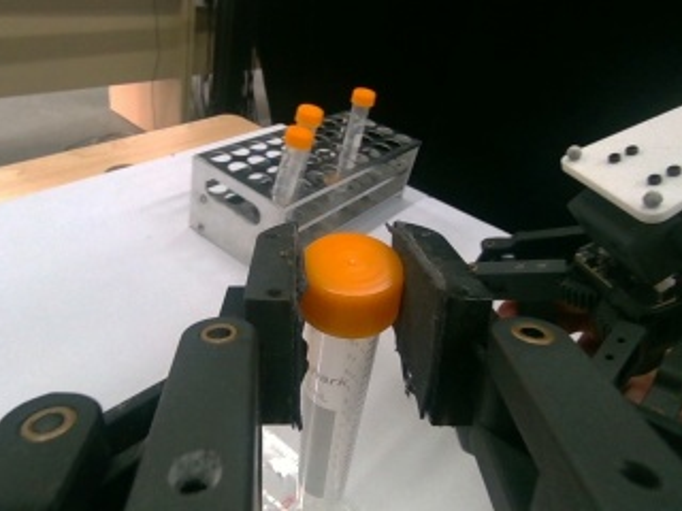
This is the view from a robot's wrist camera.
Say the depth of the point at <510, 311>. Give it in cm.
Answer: 25.5 centimeters.
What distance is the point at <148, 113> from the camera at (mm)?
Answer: 1992 millimeters.
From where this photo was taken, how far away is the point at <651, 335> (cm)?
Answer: 20.1 centimeters.
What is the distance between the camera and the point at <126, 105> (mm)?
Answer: 2105 millimeters.
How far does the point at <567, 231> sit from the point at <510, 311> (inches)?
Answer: 2.1 inches.
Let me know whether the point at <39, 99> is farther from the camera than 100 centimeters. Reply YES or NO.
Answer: YES.
